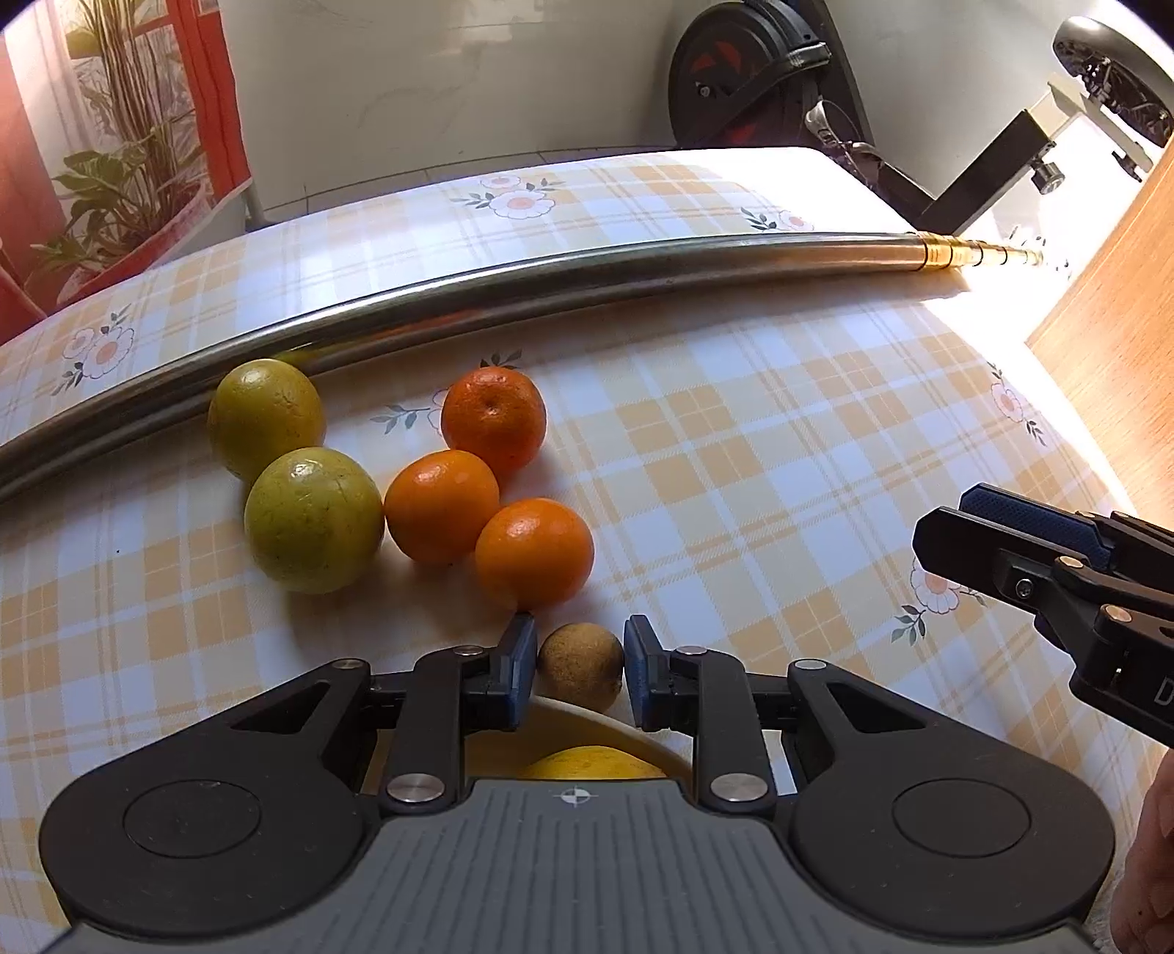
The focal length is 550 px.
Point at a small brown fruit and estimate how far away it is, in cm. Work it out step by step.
Location: (580, 666)
Opposite edges: (570, 703), (594, 624)
Size in pixels = √((594 - 570)² + (703 - 624)²) = 83 px
Real size ≈ 2.3 cm
Distance = focal length · real size / size in pixels = 550 · 2.3 / 83 = 15.2 cm
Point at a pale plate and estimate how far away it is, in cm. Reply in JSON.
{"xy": [588, 713], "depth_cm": 13.8}
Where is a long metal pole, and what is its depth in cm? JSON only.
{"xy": [588, 276], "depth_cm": 24.0}
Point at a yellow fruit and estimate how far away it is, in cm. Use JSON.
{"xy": [593, 762], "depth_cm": 12.4}
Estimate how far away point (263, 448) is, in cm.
17.3
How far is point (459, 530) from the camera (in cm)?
17.3
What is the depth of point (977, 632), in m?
0.197
